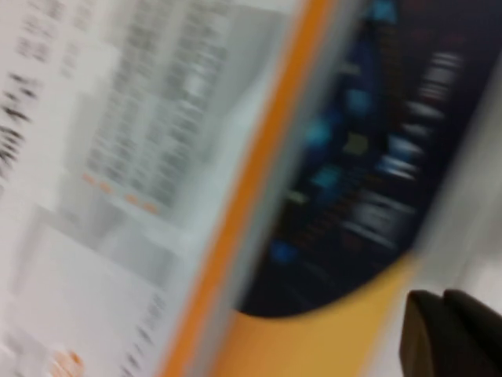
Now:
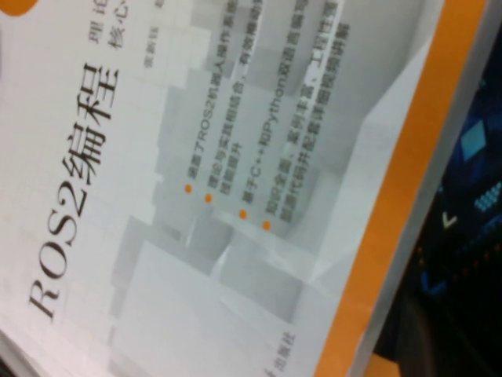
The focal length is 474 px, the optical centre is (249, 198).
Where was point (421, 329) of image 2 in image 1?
on the gripper
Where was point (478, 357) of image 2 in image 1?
on the gripper
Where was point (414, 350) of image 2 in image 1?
on the gripper
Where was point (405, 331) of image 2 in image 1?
on the gripper
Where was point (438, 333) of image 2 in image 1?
on the gripper
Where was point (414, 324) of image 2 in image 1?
on the gripper
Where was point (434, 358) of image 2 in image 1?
on the gripper
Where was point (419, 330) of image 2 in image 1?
on the gripper
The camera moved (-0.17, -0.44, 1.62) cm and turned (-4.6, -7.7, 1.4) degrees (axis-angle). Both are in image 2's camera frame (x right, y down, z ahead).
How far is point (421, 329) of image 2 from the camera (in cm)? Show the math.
In image 1: it moves with the camera, so can't triangulate
Estimated depth ≈ 10.0 cm
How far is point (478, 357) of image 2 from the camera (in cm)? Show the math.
In image 1: it moves with the camera, so can't triangulate
Estimated depth ≈ 8.4 cm
